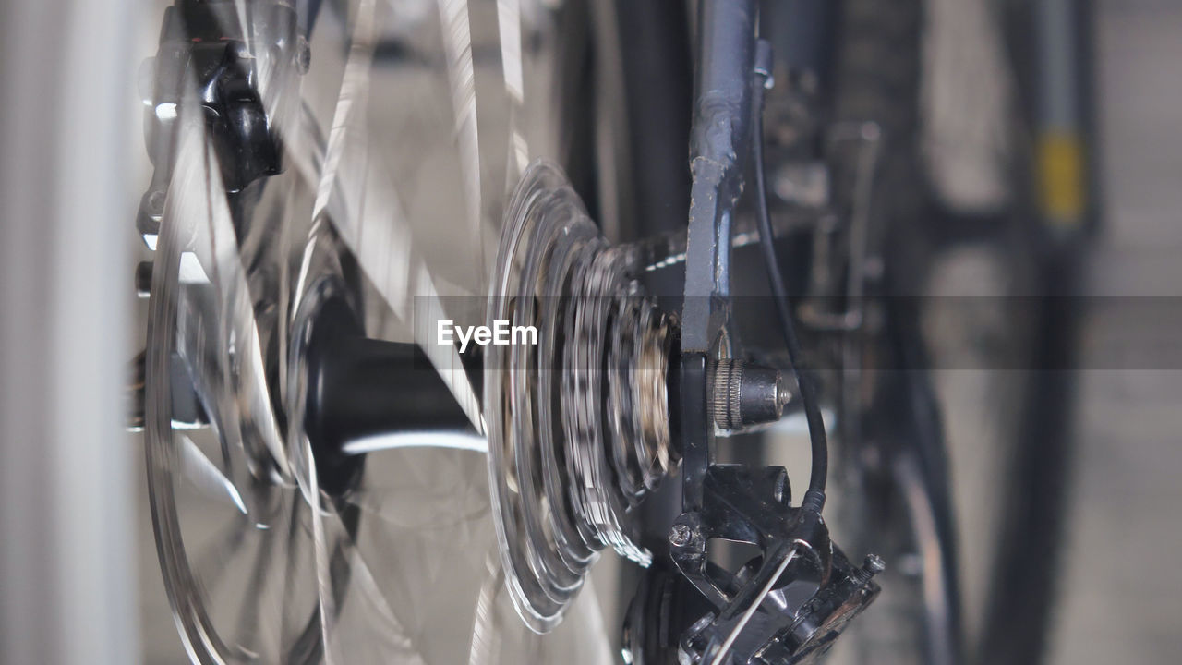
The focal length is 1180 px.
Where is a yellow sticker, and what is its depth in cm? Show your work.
Location: (1060, 177)
Edge pixels: (1058, 131), (1064, 225)
Apparent span = sqrt((1064 - 1058)^2 + (225 - 131)^2) = 94 px
Physical span ≈ 4.8 cm
Distance from the camera = focal length * physical span / apparent span = 1180 * 4.8 / 94 = 60.3 cm
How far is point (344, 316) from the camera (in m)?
0.320
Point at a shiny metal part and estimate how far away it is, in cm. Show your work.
Location: (570, 396)
Edge pixels: (552, 627), (562, 176)
Apparent span = sqrt((562 - 552)^2 + (627 - 176)^2) = 451 px
Physical span ≈ 12.6 cm
Distance from the camera = focal length * physical span / apparent span = 1180 * 12.6 / 451 = 33.0 cm
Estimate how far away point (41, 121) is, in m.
0.212
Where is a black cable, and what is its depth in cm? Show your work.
Location: (788, 312)
Edge pixels: (759, 75), (819, 512)
Apparent span = sqrt((819 - 759)^2 + (512 - 75)^2) = 441 px
Physical span ≈ 12.4 cm
Distance from the camera = focal length * physical span / apparent span = 1180 * 12.4 / 441 = 33.2 cm
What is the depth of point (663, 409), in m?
0.321
